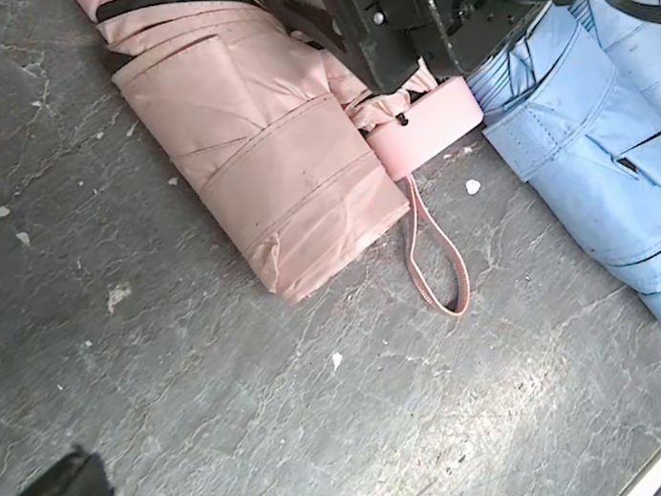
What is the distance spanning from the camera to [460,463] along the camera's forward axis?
294 mm

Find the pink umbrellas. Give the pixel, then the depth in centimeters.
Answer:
[239, 118], 24.3 centimeters

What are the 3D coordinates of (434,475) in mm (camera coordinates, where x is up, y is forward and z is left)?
(-89, 291, -47)

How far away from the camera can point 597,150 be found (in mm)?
277

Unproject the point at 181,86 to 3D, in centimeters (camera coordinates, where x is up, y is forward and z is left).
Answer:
(5.8, 24.3, 5.4)

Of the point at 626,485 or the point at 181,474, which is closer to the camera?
the point at 181,474

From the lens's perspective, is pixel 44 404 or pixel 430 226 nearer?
pixel 44 404

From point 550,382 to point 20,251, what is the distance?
232mm

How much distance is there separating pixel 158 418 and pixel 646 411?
0.227 meters

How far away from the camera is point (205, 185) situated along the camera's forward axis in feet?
0.837

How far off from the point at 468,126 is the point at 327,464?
5.77 inches

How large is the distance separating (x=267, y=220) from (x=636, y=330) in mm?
201

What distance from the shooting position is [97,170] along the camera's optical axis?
0.271 meters

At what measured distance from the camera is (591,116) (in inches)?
10.85

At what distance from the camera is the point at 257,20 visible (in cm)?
25.7

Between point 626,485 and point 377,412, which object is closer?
point 377,412

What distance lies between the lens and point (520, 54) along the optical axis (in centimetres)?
27.3

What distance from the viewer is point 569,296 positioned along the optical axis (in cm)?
31.5
